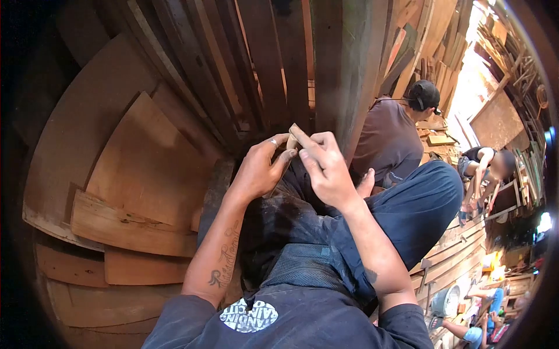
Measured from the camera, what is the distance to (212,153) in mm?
822

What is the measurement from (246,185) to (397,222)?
29.8cm

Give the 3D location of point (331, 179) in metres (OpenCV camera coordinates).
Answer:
(0.079, 0.011, 0.292)

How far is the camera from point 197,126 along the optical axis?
69.4cm

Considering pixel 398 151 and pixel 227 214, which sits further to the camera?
pixel 398 151

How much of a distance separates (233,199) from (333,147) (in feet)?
0.644

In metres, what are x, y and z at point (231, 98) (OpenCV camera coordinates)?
(-0.277, -0.399, 0.866)

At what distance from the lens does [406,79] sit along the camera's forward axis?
1280mm

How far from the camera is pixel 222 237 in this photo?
10.89 inches

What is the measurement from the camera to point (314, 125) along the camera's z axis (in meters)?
1.065

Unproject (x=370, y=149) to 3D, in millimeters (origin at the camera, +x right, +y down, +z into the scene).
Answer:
(437, -118, 817)

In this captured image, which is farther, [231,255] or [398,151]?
[398,151]

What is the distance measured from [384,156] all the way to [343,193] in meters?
0.642

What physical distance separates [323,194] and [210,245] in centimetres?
21.4

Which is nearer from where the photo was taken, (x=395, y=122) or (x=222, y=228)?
(x=222, y=228)

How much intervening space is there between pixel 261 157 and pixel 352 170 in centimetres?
74.4

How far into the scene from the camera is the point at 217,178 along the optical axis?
0.409 m

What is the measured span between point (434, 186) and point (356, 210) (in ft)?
0.527

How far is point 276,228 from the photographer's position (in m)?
0.463

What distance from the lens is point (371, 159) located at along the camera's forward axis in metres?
0.822

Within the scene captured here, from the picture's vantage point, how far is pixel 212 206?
367 millimetres
